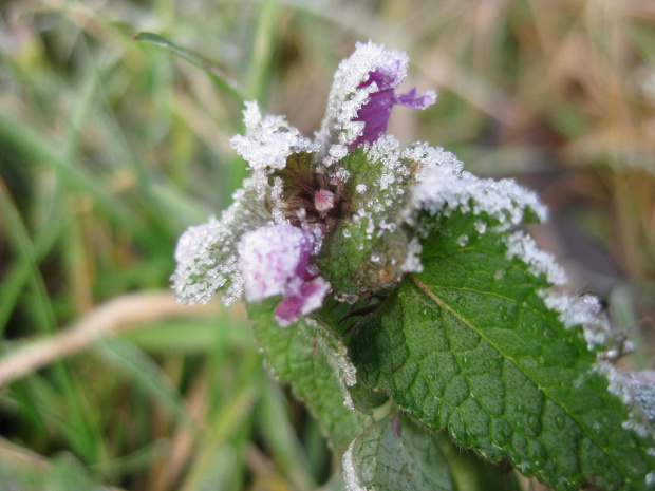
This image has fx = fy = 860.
how far between the green leaf seen at <311, 370> and the purple flower seen at <281, 270>
(in centimetres) Round it. Format: JSON
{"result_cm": 2}
How much distance separates the camera from the purple flower seen at <281, 270>? (in centimetres) Round it. Format: JSON
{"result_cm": 6}
Please tell me the depth of the green leaf seen at <311, 370> as seen from the camera. (in centimetres) Round it. Format: JSON
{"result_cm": 8}
Has the surface at <433, 241> got more than 3 centimetres of space between it and the camera? Format: JSON
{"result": true}
What's the distance from my viewpoint to the surface at <448, 335>? (in centimetres) Round it. Format: JSON
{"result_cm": 7}
Camera-to-surface at <449, 279> range? (in centimetres) Round it. Format: JSON
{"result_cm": 7}
